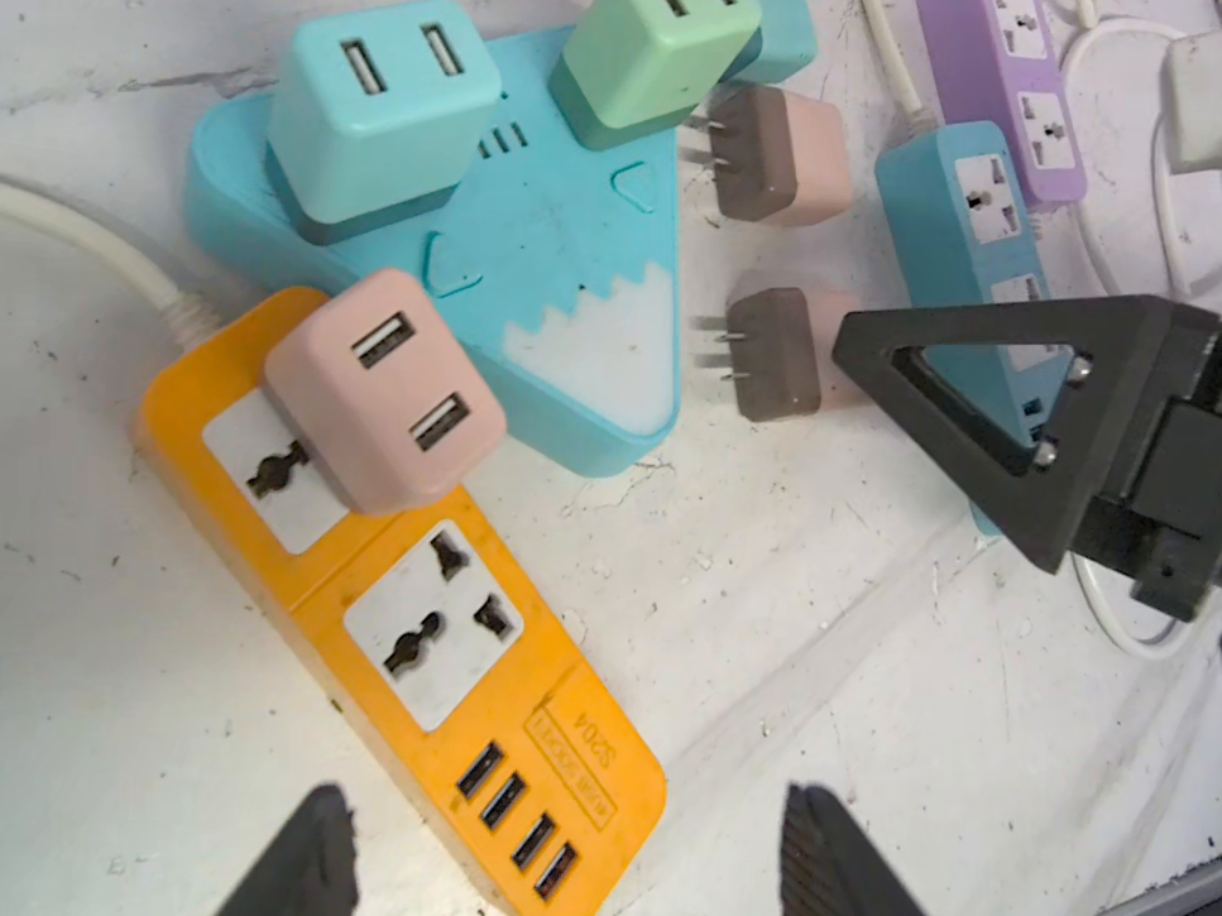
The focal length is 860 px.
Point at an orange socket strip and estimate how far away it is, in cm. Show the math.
Location: (405, 604)
Endpoints: (209, 341), (610, 889)
Size in pixels = sqrt((610 - 209)^2 + (889 - 341)^2) = 679 px
Physical size: about 15.7 cm
Depth = focal length * physical size / size in pixels = 860 * 15.7 / 679 = 19.9 cm
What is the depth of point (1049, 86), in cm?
39.6
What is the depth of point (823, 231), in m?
0.345
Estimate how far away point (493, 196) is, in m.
0.224
